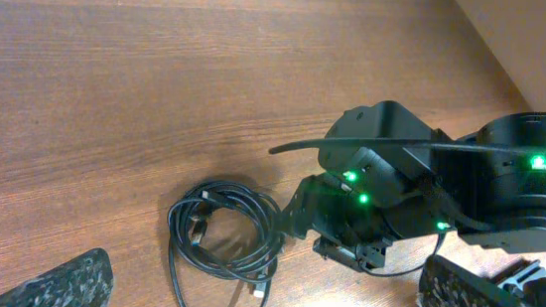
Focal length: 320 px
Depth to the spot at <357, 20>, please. Approximately 72.5cm.
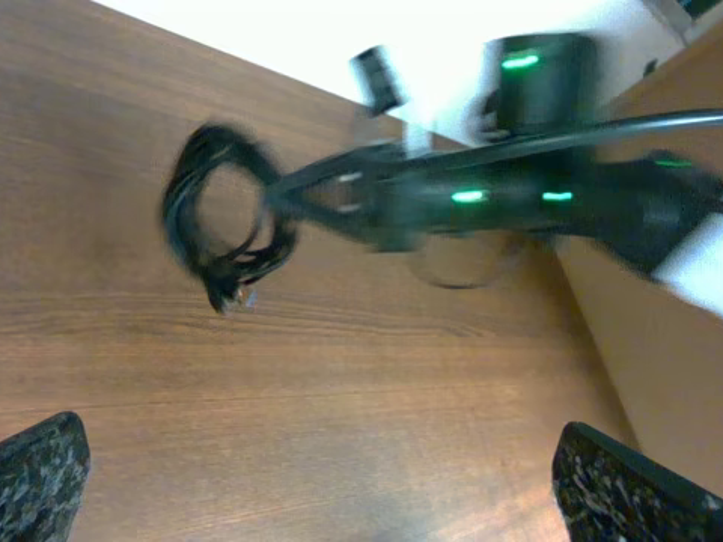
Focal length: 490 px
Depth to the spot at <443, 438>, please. Approximately 61.5cm.
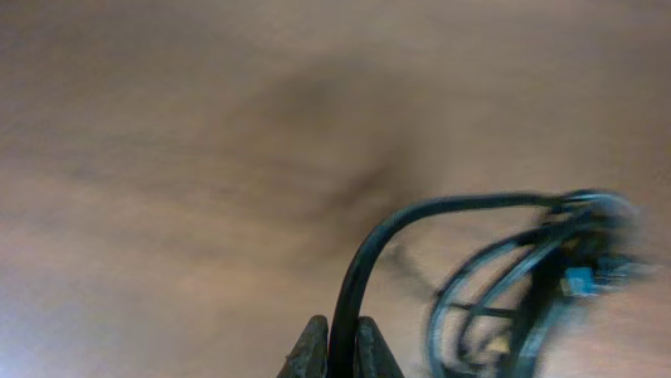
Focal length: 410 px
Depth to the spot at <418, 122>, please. Approximately 40.9cm.
